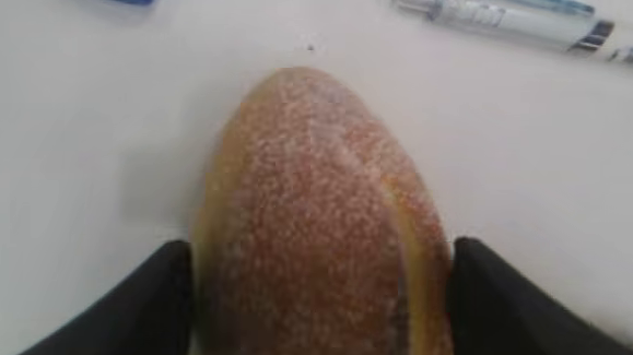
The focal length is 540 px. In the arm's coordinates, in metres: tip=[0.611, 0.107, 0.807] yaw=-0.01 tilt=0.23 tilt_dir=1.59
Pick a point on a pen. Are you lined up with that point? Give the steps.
Pen: at (479, 4)
Going straight down, the gripper lands at: (321, 278)
Gap right in the picture ~ 0.044 m
Gap up in the picture ~ 0.065 m
Picture right, in the arm's axes = (cos(yaw), sin(yaw)) = (cos(-0.01), sin(-0.01)) = (1.000, -0.010)
Picture up, in the arm's axes = (-sin(yaw), cos(yaw)) = (0.010, 1.000)
Move = gap right * picture right + gap up * picture up = 0.044 * (1.000, -0.010) + 0.065 * (0.010, 1.000) = (0.045, 0.065) m
New position = tip + move = (0.611, 0.107) + (0.045, 0.065) = (0.656, 0.172) m
Distance to move = sqrt(0.045**2 + 0.065**2) = 0.079 m
Lined up (within 0.02 m)? 0.079 >= 0.02, so no
